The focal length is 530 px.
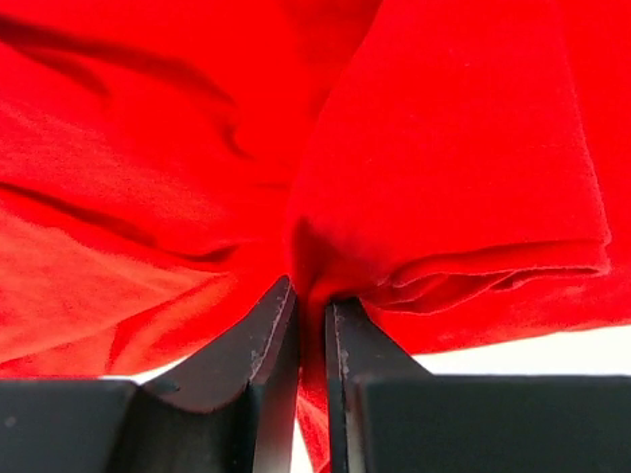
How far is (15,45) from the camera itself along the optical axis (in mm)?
187

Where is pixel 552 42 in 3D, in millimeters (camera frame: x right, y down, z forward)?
(75, -62, 163)

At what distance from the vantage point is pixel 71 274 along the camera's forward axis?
0.237m

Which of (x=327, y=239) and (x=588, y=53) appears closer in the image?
(x=327, y=239)

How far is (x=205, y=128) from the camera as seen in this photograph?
20.4cm

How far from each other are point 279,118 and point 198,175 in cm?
4.0

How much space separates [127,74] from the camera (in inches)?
7.56

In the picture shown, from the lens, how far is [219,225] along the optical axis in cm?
22.0

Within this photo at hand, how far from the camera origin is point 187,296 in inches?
9.72

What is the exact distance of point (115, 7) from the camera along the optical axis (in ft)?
0.581

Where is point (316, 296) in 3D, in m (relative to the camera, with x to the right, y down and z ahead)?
(0.000, 0.015, 0.135)

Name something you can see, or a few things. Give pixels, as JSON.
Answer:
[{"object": "red cloth", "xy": [448, 139]}]

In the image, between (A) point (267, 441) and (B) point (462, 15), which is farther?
(B) point (462, 15)

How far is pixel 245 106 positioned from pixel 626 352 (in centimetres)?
22.2

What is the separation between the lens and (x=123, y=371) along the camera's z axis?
277mm

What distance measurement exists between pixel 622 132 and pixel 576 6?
4.8cm

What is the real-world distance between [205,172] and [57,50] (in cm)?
6.7

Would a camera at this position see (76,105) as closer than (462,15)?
No
